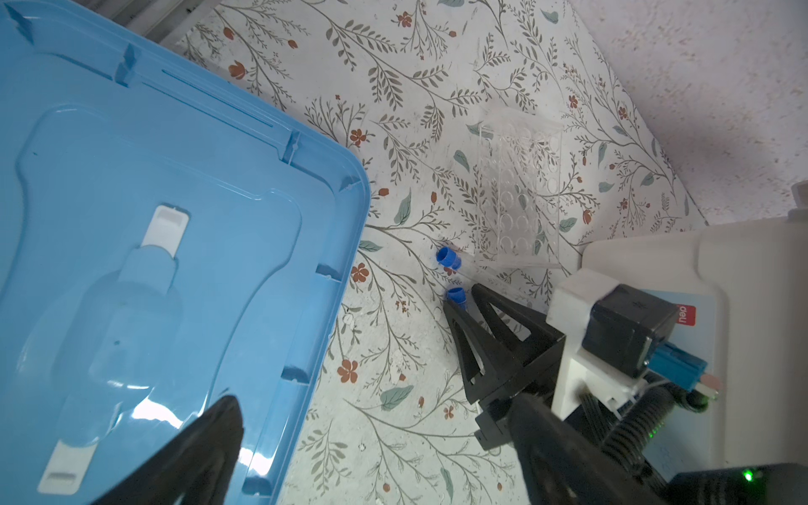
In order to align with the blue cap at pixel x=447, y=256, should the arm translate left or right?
Right

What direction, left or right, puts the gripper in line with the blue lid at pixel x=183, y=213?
Left

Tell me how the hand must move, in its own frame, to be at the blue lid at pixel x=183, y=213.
Left 12.8 centimeters; up 2.4 centimeters; forward 11.8 centimeters

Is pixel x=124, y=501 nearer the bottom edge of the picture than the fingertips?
Yes

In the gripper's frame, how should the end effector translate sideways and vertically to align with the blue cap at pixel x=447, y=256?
Right 6.2 centimeters; down 3.1 centimeters

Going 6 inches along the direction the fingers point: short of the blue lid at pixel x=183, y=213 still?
No

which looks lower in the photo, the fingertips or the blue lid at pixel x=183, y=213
The fingertips

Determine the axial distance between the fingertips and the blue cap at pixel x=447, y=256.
Approx. 16.2 centimeters

